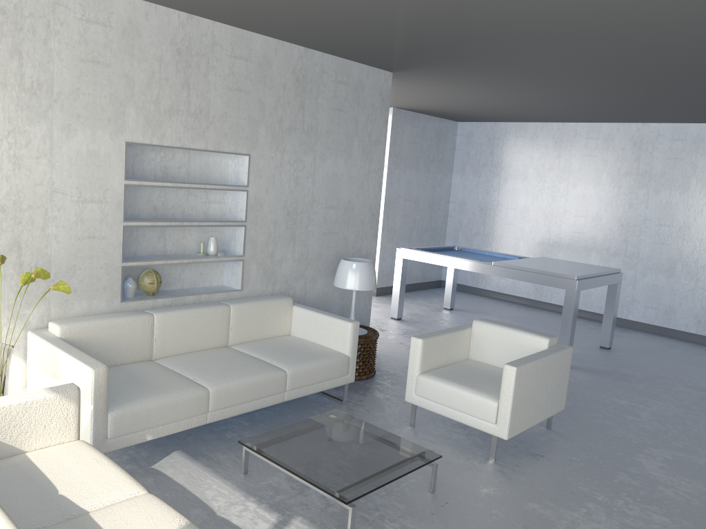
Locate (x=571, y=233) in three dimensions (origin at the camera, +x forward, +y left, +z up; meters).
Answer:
(7.98, -2.86, 0.41)

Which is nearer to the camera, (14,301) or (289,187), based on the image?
(14,301)

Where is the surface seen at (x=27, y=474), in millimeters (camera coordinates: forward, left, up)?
(2281, 1215, -786)

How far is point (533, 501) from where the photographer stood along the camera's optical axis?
3.17 meters

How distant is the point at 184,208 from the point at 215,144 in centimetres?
51

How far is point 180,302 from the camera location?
4.11 m

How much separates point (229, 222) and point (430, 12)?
1.94 metres

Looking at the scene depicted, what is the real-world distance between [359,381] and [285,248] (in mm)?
1191

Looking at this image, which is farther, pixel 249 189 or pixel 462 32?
pixel 249 189

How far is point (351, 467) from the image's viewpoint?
296cm

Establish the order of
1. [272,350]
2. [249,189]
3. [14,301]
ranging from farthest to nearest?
1. [249,189]
2. [272,350]
3. [14,301]

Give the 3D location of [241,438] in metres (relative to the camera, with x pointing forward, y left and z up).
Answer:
(3.61, 0.66, -1.03)

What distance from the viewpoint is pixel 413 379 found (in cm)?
394

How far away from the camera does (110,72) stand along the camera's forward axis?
3522mm

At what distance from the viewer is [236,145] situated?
424 cm

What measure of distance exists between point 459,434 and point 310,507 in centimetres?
134

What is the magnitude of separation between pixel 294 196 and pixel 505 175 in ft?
15.5

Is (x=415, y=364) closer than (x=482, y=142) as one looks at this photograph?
Yes

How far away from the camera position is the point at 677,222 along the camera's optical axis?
713 centimetres

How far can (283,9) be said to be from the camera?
3527 millimetres

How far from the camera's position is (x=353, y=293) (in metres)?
4.89

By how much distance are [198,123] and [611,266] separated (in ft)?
18.7

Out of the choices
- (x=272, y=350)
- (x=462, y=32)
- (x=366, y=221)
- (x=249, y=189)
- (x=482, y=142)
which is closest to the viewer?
(x=462, y=32)
